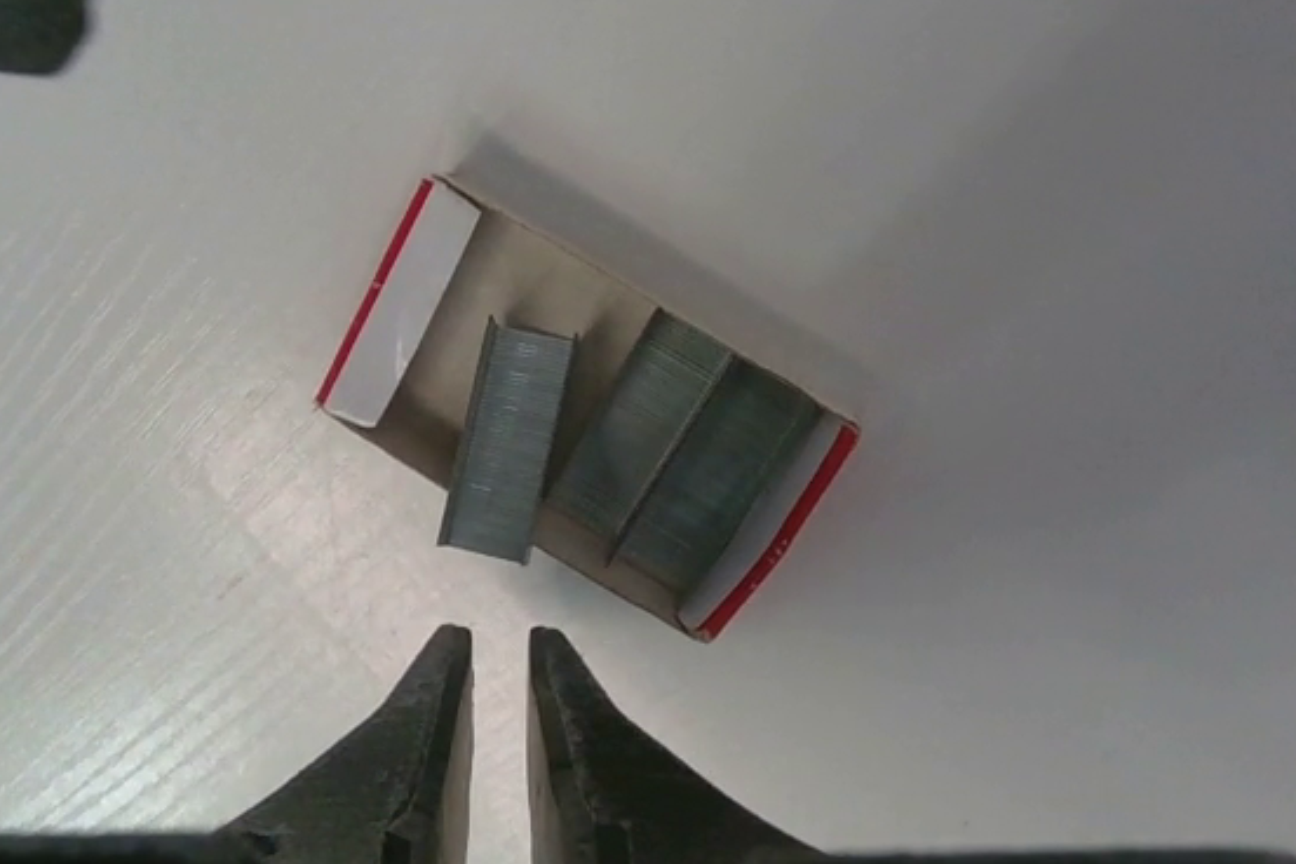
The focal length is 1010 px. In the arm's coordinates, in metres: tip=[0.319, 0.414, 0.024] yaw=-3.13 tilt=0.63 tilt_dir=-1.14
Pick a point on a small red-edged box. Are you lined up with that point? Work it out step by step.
Small red-edged box: pixel (475, 266)
Going straight down, the gripper lands at: (519, 613)
Gap right in the image ≈ -0.006 m
Gap up in the image ≈ 0.054 m
Image right, in the arm's axes = (cos(yaw), sin(yaw)) = (cos(-3.13), sin(-3.13)) = (-1.000, -0.012)
Image up, in the arm's axes = (-sin(yaw), cos(yaw)) = (0.012, -1.000)
Move = gap right × image right + gap up × image up = -0.006 × (-1.000, -0.012) + 0.054 × (0.012, -1.000) = (0.007, -0.054) m
New position = tip + move = (0.319, 0.414) + (0.007, -0.054) = (0.326, 0.360) m
Distance to move = √(0.007² + (-0.054)²) = 0.054 m
Lined up (within 0.02 m)? 0.054 ≥ 0.02, so no
